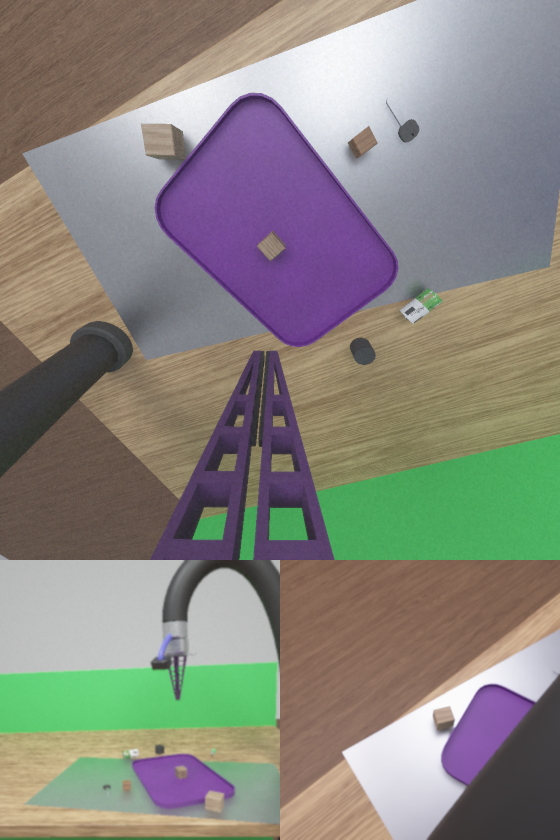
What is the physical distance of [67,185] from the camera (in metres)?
0.291

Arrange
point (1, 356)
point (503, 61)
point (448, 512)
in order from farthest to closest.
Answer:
1. point (1, 356)
2. point (448, 512)
3. point (503, 61)

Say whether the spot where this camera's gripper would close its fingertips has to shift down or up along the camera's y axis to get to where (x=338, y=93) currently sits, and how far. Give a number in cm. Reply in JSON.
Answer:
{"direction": "up", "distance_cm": 24.6}

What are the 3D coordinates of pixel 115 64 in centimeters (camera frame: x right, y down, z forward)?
(-70.9, -92.9, 95.8)

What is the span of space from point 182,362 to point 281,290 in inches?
8.72

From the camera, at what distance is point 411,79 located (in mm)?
243

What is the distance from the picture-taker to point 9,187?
0.294 m

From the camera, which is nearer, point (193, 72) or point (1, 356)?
point (193, 72)

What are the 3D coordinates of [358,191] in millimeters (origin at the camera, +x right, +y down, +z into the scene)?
(100, -113, 283)

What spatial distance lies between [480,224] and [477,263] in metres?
0.055

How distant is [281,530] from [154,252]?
61.7cm

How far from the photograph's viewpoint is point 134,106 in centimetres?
25.9

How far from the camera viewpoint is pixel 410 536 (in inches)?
15.31

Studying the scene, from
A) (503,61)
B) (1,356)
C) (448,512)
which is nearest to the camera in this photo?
(503,61)

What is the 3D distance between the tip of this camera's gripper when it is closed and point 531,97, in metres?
0.395

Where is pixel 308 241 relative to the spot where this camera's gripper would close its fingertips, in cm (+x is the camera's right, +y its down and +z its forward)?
(4.6, -9.0, 19.3)

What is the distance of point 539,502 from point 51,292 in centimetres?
85.2

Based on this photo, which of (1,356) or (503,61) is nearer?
(503,61)

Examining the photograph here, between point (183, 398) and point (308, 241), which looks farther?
point (183, 398)

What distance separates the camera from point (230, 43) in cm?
23.7

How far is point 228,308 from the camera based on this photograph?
347 mm

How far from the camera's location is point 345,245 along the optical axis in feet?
1.000

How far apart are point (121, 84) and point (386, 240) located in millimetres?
1354

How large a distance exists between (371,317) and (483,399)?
0.274 metres

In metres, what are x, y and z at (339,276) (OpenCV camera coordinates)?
(0.086, -0.005, 0.321)

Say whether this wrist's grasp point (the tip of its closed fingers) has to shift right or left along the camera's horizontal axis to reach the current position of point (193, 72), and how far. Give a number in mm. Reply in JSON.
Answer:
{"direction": "left", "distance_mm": 89}

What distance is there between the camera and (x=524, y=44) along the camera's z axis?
230mm
